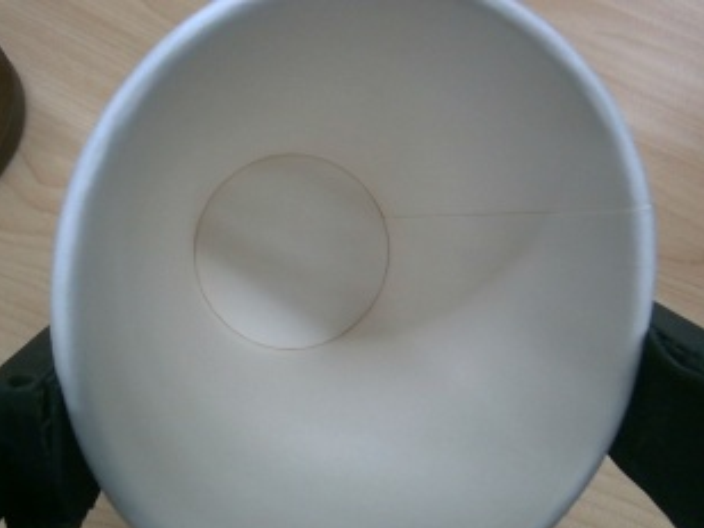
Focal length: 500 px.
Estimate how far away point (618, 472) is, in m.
0.20
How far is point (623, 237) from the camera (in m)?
0.07
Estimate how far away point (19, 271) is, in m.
0.19
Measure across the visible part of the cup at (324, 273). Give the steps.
Physical span: about 8.1 cm
Endpoints: (55, 273), (652, 273)
Span in pixels = 652 - 55 = 597 px
